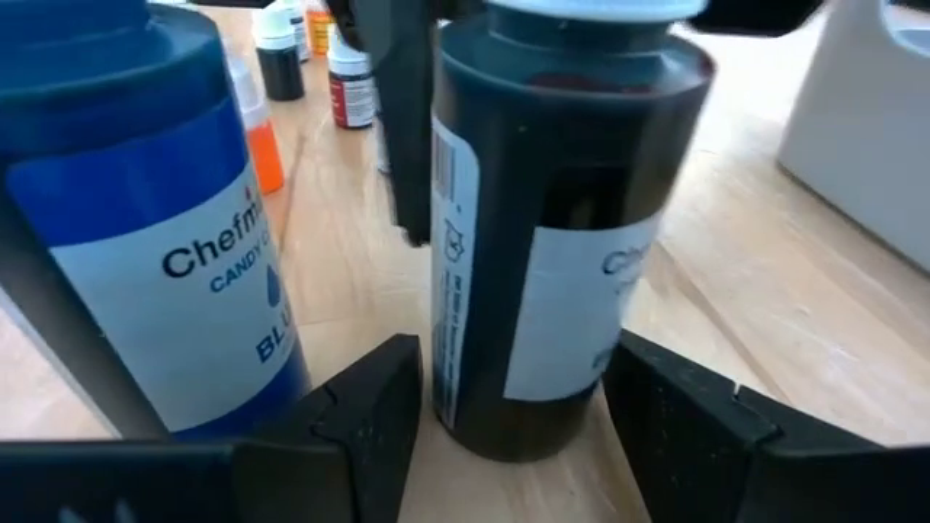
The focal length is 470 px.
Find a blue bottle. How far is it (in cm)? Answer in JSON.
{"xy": [146, 218], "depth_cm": 5.2}
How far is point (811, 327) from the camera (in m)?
0.123
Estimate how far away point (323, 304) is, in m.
0.121
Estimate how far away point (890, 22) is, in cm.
13.8
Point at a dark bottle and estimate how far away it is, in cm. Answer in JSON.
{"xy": [558, 218], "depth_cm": 5.9}
